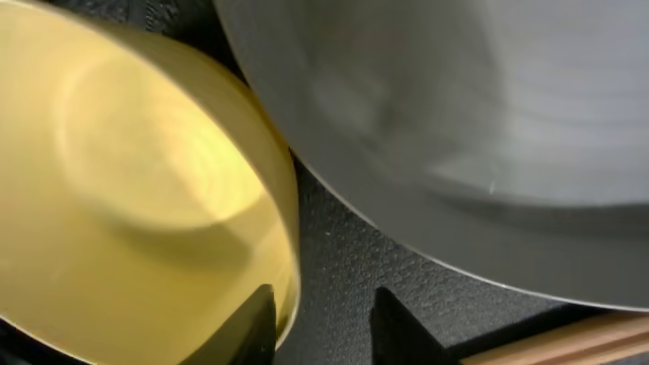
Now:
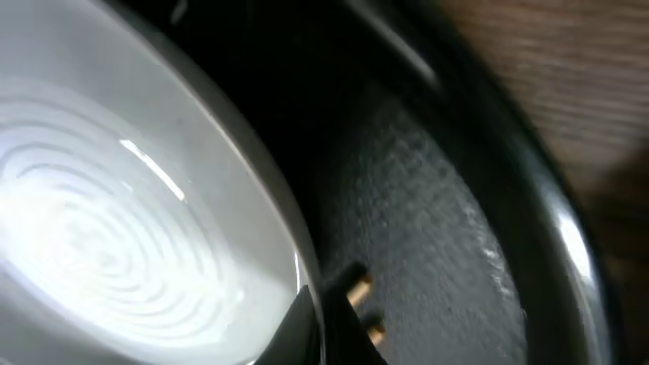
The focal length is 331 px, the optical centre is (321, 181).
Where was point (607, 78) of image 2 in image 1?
out of view
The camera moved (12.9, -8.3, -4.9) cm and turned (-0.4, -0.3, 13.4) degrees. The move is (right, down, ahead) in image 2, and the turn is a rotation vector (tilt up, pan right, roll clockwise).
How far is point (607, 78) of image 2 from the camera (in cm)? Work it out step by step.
In image 1: out of view, so can't triangulate
Depth: about 6.5 cm
